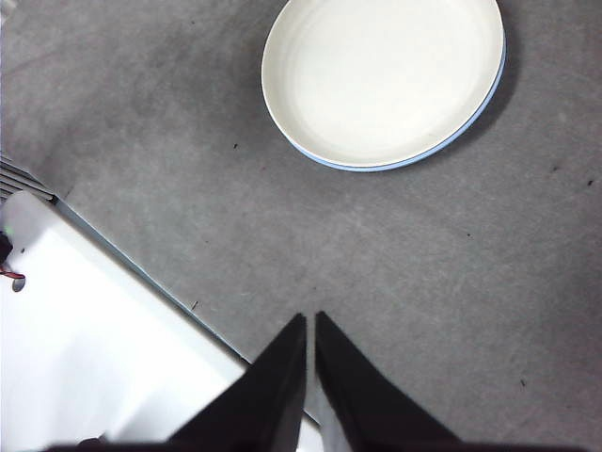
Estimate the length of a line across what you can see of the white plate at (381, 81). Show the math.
True span: about 19.6 cm
Opposite edges: (261, 86), (497, 86)
Apparent span = 497 - 261 = 236 px
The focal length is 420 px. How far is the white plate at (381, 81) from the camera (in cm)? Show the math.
Depth = focal length * true span / apparent span = 420 * 19.6 / 236 = 34.9 cm
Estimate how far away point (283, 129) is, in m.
0.372
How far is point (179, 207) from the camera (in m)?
0.421
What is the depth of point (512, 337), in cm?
29.2
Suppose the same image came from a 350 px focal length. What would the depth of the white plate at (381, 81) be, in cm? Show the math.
Depth = focal length * true span / apparent span = 350 * 19.6 / 236 = 29.1 cm
